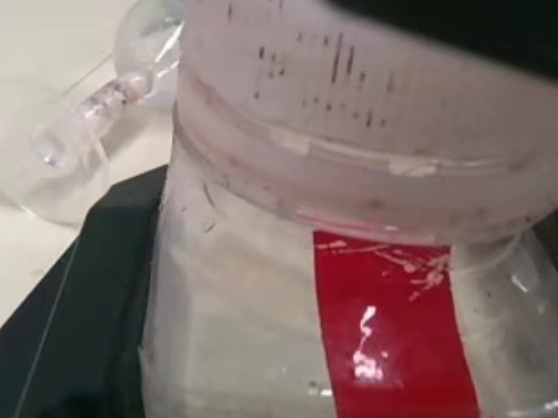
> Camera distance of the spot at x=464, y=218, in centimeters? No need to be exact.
Somewhere near 6 cm.
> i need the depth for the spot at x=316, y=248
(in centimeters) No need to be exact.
It's roughly 6 cm from the lens.
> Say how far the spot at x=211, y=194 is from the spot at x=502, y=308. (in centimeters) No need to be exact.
Around 3 cm, point to point.
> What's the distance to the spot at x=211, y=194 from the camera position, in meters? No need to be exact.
Looks like 0.07 m.
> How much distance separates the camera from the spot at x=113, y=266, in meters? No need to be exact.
0.07 m, roughly.
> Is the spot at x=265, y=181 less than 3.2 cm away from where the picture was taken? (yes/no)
no
